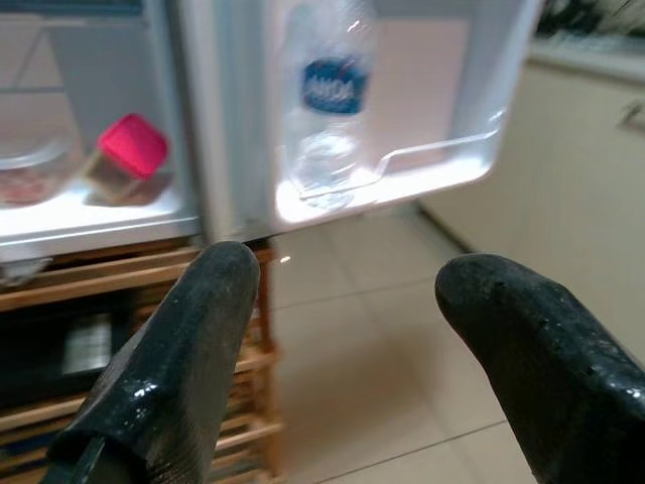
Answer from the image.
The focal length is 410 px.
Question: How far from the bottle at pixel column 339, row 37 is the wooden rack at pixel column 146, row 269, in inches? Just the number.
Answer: 11.5

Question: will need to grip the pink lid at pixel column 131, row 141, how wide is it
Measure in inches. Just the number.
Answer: 2.4

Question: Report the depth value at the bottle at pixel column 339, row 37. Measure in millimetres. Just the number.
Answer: 297

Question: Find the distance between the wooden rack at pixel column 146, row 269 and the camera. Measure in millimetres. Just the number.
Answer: 420

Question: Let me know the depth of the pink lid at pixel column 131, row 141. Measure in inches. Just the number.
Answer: 16.8

